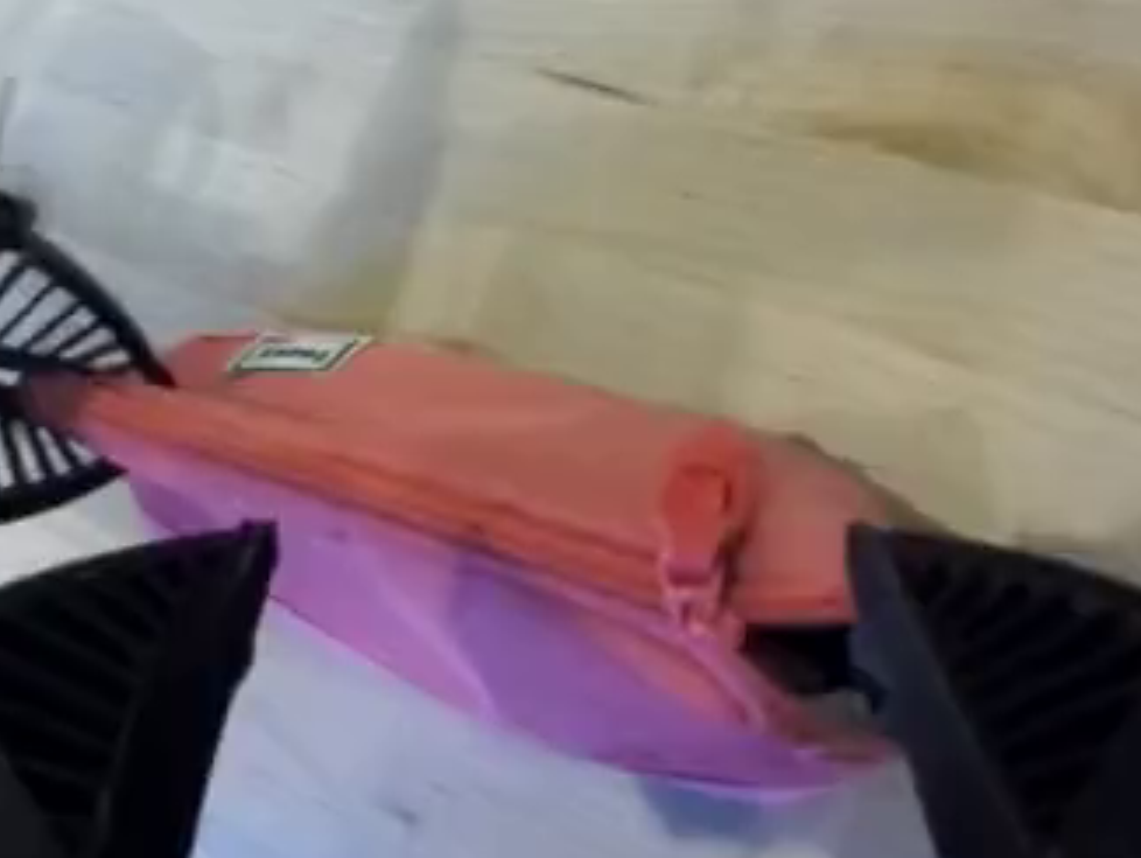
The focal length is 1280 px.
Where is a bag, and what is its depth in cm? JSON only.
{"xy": [547, 537], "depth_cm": 25.9}
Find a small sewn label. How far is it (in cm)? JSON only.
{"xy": [281, 351], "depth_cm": 32.4}
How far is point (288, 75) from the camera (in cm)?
40.2
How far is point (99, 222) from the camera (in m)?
0.42
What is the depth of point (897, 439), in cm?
32.0
